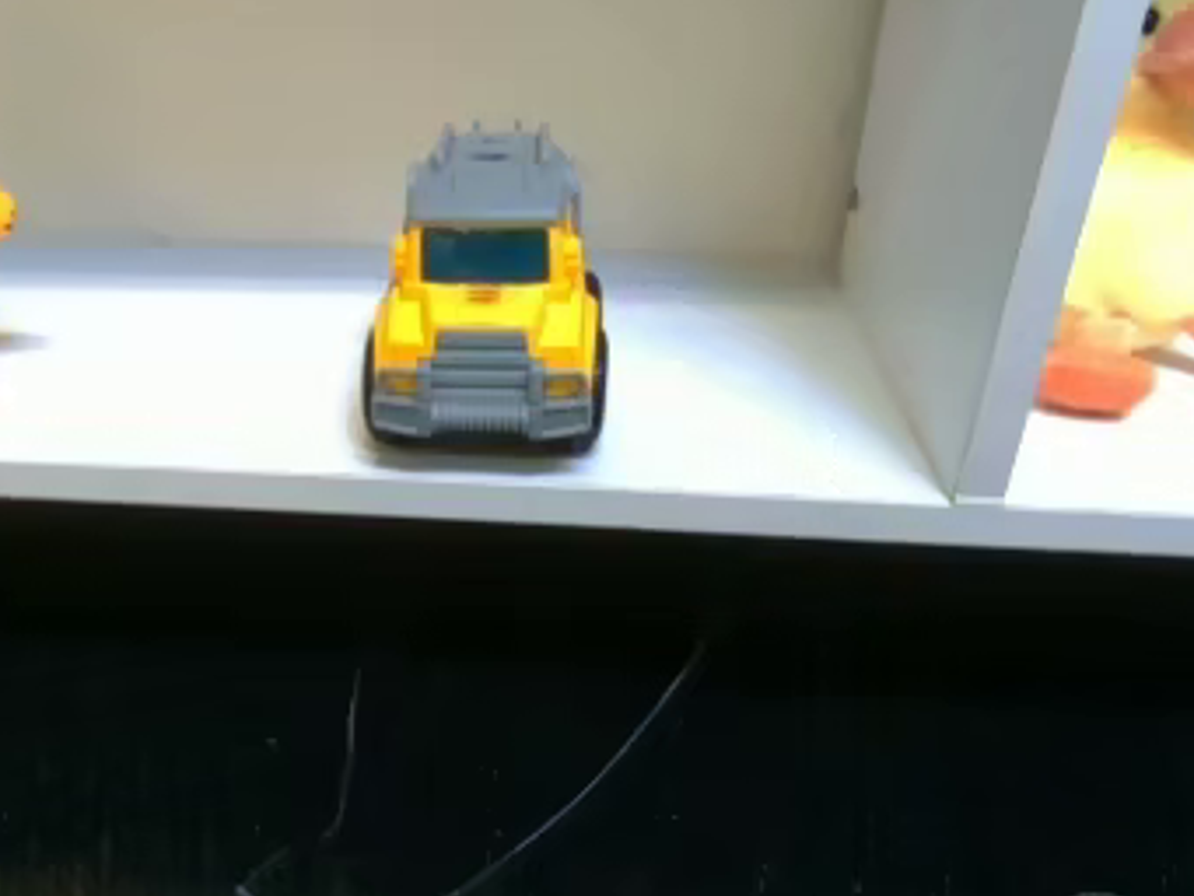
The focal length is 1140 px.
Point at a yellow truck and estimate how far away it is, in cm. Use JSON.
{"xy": [484, 348], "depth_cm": 27.4}
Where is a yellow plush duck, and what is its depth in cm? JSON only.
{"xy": [1164, 232], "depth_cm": 31.7}
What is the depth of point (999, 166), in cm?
26.3
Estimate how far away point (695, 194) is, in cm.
42.7
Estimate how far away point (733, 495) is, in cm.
28.8
